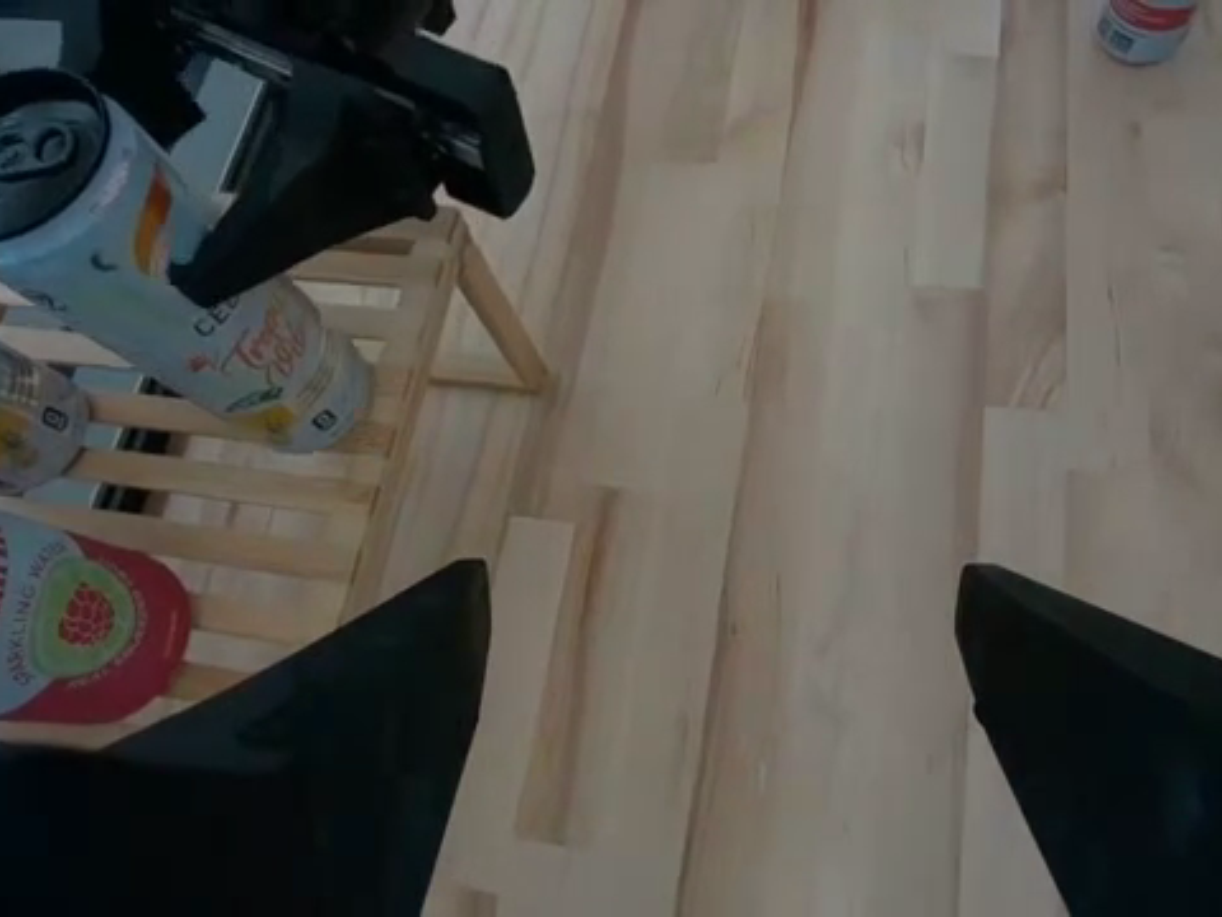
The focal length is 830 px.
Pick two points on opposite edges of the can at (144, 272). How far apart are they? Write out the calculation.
Actual size ≈ 5.0 cm
Edges: (94, 338), (201, 199)
Size in pixels = √((201 - 94)² + (338 - 199)²) = 175 px
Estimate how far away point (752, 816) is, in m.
0.436
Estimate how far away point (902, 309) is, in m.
0.524
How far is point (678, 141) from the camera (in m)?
0.590
